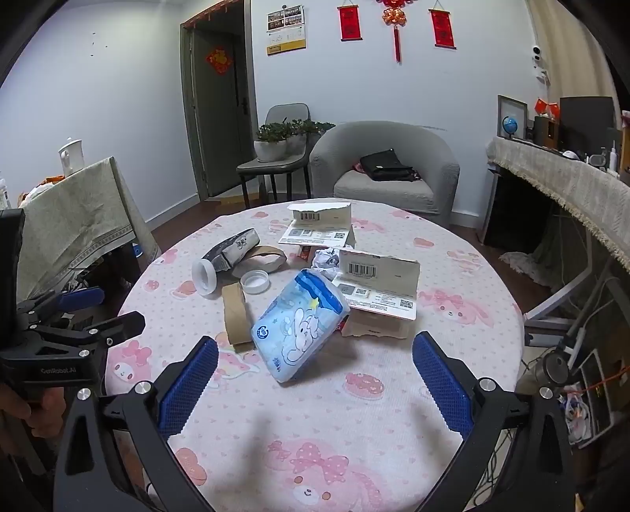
- Where along the depth axis is pixel (373, 370), counting from the camera?
- roughly 0.168 m
- hey which is further back, pixel (432, 209) or pixel (323, 332)
- pixel (432, 209)
- Check the photo: how much farther is pixel (282, 94) than pixel (289, 364)?
- roughly 1.308 m
- Tell me: pixel (328, 340) or pixel (226, 406), which is nearer the camera?
- pixel (226, 406)
- Find the real distance, not the image one, between pixel (282, 94) and pixel (323, 332).
- roughly 1.880 m
